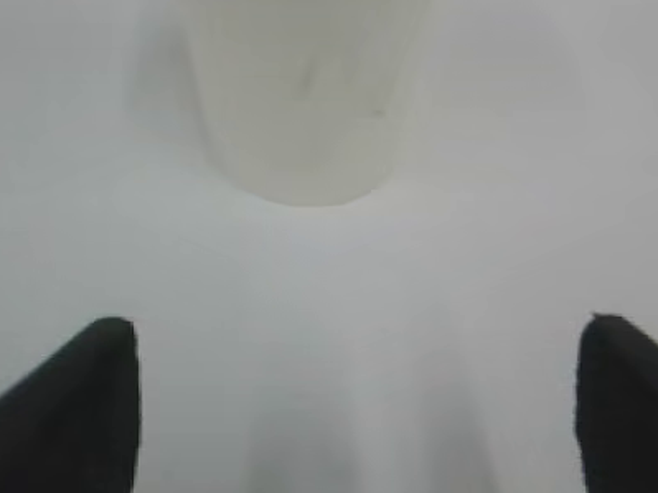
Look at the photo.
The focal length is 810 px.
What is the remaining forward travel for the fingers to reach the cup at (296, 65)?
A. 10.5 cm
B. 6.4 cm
B
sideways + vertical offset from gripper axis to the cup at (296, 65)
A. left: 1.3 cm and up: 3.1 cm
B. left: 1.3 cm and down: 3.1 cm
A
